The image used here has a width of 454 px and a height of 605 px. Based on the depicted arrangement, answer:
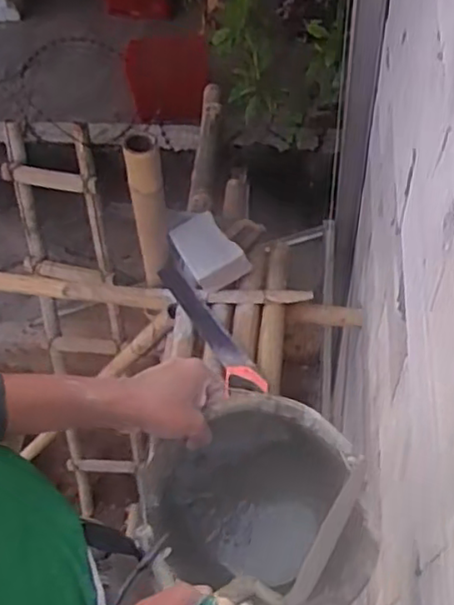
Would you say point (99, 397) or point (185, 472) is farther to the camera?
point (185, 472)

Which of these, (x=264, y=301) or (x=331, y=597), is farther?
(x=264, y=301)

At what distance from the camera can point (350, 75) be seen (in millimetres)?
1822

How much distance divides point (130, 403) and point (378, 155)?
1.175 metres

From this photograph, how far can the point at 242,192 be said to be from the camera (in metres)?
2.224

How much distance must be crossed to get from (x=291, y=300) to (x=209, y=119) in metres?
0.852

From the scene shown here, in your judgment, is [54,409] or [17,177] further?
[17,177]

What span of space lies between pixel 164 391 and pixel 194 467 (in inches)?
10.63

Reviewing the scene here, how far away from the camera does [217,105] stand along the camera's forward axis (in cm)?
230.0

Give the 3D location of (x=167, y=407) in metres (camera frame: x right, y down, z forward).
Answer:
(-0.056, 0.100, 0.608)

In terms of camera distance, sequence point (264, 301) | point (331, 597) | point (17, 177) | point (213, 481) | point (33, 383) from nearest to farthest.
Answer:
point (33, 383) → point (331, 597) → point (213, 481) → point (264, 301) → point (17, 177)

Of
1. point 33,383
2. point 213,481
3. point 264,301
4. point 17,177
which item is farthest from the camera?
point 17,177

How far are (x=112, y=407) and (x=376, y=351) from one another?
1.057m

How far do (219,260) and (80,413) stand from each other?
4.230 feet

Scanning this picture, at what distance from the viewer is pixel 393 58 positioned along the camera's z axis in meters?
1.377

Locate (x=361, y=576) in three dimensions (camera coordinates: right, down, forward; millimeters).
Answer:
(155, 317, 716)

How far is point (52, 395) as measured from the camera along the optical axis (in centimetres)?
57.1

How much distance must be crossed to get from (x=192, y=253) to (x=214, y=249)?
72 mm

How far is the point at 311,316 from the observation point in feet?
6.436

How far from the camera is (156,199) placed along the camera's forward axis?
1.763 meters

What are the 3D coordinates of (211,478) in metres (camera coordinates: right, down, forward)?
(-0.020, 0.233, 0.839)

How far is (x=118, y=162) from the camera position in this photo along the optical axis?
239.2 cm

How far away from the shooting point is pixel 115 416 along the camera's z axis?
0.588 meters
